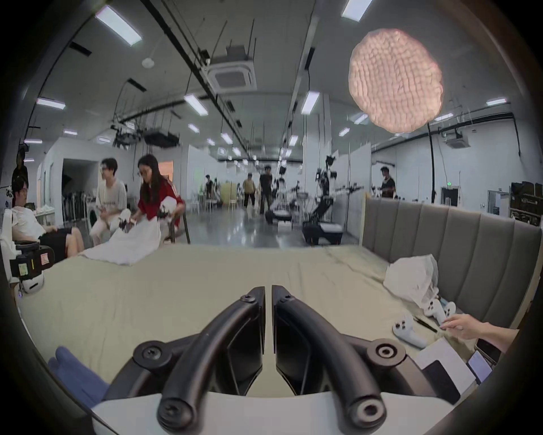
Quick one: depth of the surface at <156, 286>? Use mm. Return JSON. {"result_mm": 492}
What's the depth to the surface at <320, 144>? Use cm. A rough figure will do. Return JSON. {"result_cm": 563}
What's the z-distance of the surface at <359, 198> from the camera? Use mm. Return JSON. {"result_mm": 2794}
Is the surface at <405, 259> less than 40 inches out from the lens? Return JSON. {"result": true}
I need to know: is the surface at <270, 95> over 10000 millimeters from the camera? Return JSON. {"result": false}
